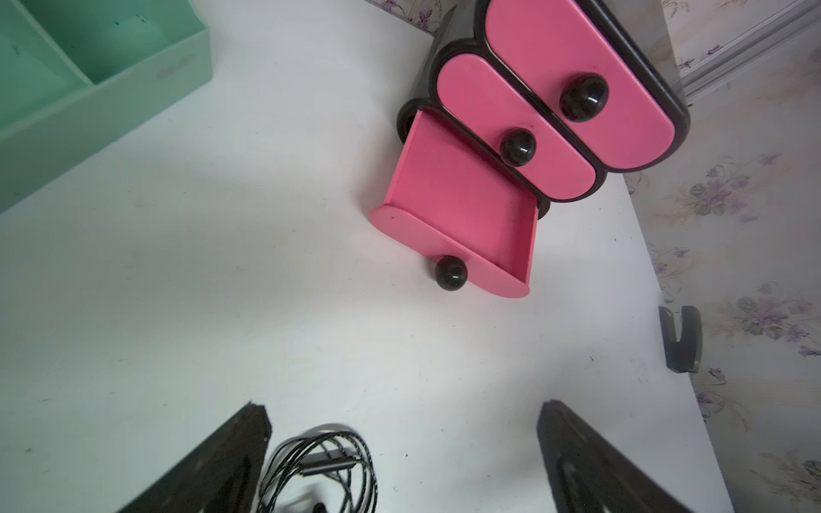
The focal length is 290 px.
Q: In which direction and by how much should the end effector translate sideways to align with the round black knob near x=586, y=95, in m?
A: 0.124 m right
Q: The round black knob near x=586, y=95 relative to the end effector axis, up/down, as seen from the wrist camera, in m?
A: 0.090 m up
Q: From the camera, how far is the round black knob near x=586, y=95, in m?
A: 0.198 m
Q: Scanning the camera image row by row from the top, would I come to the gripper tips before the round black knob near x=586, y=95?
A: no
